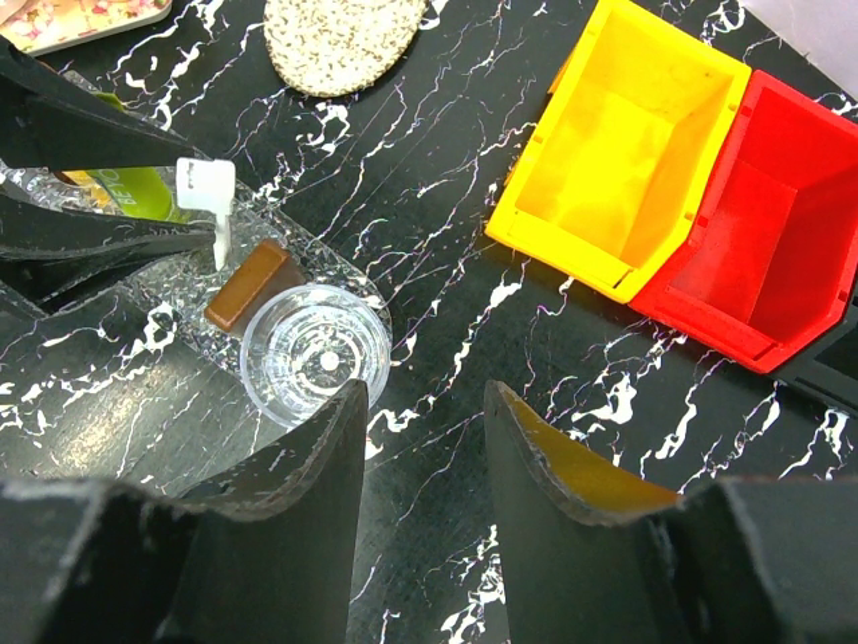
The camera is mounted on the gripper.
In which lateral direction, left or right, does the yellow bin at (606, 184) sit relative to the gripper? Answer: right
What's the fingertip-to-target distance if the target is the red bin at (758, 281) in inches? Answer: 15.6 inches
How far does the hand have to reach forward to get level with the yellow bin at (606, 184) in inches? Answer: 11.1 inches
